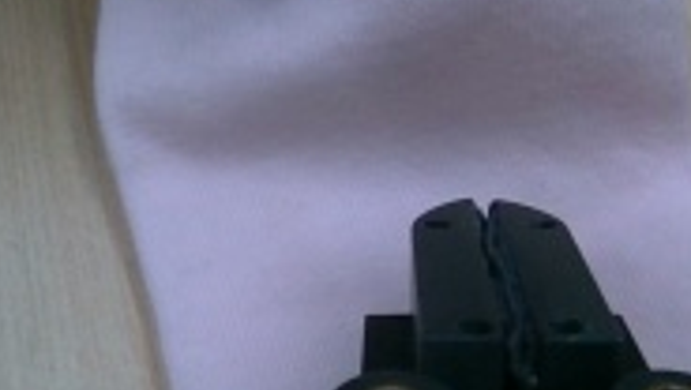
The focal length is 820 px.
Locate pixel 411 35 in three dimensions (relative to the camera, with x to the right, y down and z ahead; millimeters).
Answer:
(8, -19, 98)

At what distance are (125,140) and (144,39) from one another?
0.015m

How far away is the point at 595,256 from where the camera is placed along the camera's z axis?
0.102 meters

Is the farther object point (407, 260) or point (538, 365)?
point (407, 260)

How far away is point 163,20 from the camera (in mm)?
113

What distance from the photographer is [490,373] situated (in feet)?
0.227

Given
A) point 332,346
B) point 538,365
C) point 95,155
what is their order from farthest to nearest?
1. point 95,155
2. point 332,346
3. point 538,365

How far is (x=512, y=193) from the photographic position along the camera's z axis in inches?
4.32

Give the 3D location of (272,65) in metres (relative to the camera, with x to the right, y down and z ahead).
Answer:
(-0.009, -0.016, 0.103)

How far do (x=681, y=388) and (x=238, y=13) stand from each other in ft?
0.232

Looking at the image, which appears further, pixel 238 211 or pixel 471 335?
pixel 238 211

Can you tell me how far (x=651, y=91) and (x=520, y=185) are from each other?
2.1 centimetres

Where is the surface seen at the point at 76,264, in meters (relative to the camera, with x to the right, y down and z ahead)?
(-0.038, 0.010, 0.120)

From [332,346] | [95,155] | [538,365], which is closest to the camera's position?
[538,365]

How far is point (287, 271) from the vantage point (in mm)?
102

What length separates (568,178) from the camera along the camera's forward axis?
11.0 centimetres

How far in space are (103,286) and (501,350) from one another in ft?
0.222

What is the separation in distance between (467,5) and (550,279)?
0.036 metres

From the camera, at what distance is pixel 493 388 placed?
0.228ft

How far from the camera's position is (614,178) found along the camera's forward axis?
0.357 feet

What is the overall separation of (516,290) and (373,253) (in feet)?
0.096

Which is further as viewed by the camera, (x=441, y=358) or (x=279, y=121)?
(x=279, y=121)

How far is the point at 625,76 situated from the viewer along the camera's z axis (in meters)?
0.101
